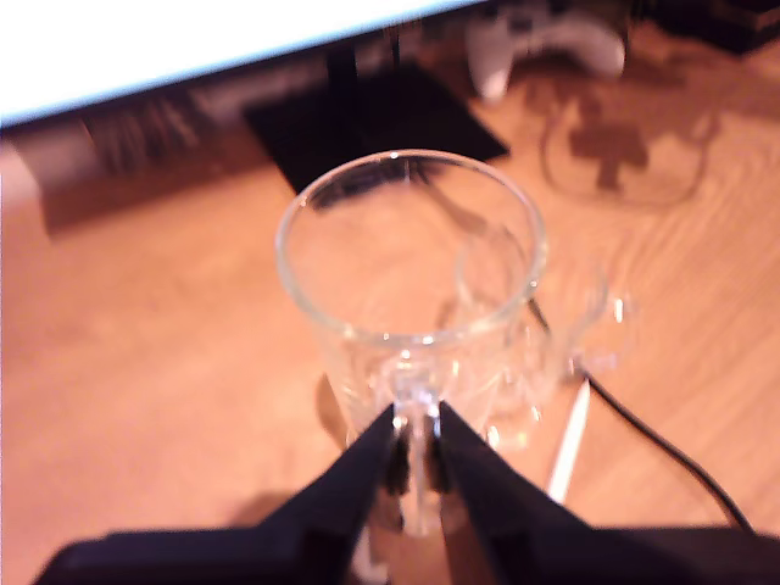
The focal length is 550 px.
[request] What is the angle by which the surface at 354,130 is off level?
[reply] About 2 degrees.
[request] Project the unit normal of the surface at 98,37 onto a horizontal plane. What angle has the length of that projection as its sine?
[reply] About 84 degrees.
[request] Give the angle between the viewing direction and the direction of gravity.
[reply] About 40 degrees.
